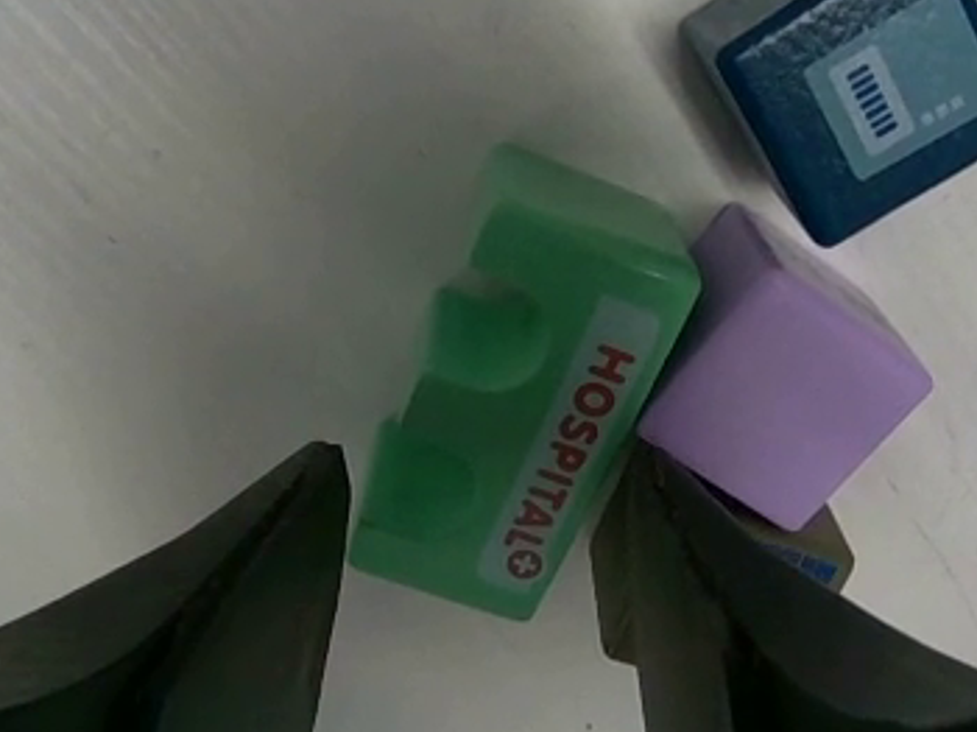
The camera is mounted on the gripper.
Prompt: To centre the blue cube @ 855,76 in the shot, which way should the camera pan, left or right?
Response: Right.

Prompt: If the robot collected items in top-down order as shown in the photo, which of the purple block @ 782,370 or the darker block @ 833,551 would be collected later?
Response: The darker block.

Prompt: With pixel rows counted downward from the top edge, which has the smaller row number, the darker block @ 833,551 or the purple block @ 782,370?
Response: The purple block.

